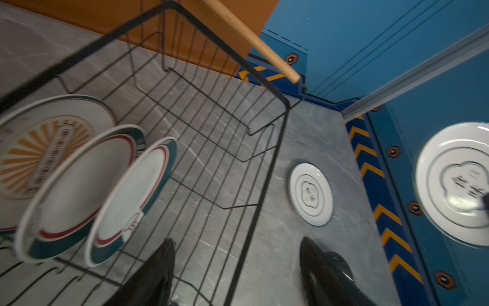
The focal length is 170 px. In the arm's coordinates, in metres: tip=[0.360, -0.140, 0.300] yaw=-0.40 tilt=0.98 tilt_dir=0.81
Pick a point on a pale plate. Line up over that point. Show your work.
Pale plate: pixel (102, 241)
Going straight down, the gripper lands at: (167, 238)
Offset right in the image: about -0.089 m
Offset up in the image: about 0.000 m
Image right, in the arm's axes = (cos(yaw), sin(yaw)) = (cos(-0.40), sin(-0.40)) = (0.921, -0.389)
Image up, in the arm's axes = (-sin(yaw), cos(yaw)) = (0.389, 0.921)
Move = offset right * image right + offset up * image up = -0.089 * (0.921, -0.389) + 0.000 * (0.389, 0.921) = (-0.082, 0.035) m
Target = tip + move = (0.360, -0.140) + (-0.082, 0.035) = (0.278, -0.105) m
Length of the move = sqrt((-0.082)^2 + 0.035^2) = 0.089 m
Already lined up (within 0.02 m)? 0.089 >= 0.02, so no
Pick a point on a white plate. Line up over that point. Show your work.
White plate: pixel (56, 220)
Going straight down, the gripper lands at: (167, 238)
Offset right in the image: about -0.141 m
Offset up in the image: about 0.023 m
Image right, in the arm's axes = (cos(yaw), sin(yaw)) = (cos(-0.40), sin(-0.40)) = (0.921, -0.389)
Image up, in the arm's axes = (-sin(yaw), cos(yaw)) = (0.389, 0.921)
Move = offset right * image right + offset up * image up = -0.141 * (0.921, -0.389) + 0.023 * (0.389, 0.921) = (-0.121, 0.076) m
Target = tip + move = (0.360, -0.140) + (-0.121, 0.076) = (0.239, -0.064) m
Length of the move = sqrt((-0.121)^2 + 0.076^2) = 0.143 m
Already lined up (within 0.02 m)? 0.143 >= 0.02, so no
